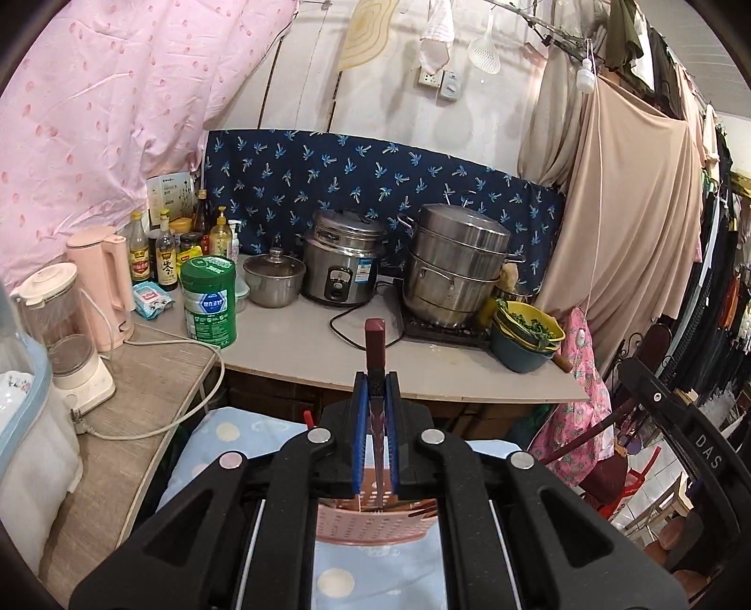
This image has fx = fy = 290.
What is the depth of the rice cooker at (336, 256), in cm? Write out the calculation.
Physical size ≈ 22.4 cm
Edges: (303, 252), (378, 262)
Apparent size = √((378 − 303)² + (262 − 252)²) = 76 px
Distance = focal length × physical size ÷ apparent size = 290 × 22.4 ÷ 76 = 85.5 cm
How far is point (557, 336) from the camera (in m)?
0.74
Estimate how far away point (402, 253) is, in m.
1.11
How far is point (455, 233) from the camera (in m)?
0.70
